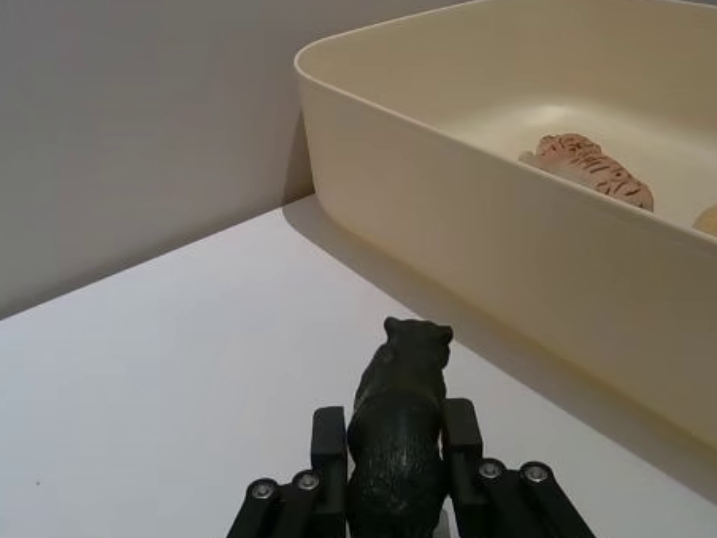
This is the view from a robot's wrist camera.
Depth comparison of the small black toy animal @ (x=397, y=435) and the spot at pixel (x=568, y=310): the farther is the spot at pixel (x=568, y=310).
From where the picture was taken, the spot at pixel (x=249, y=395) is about 22.9 centimeters away.
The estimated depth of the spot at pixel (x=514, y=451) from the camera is 20.9 centimeters.
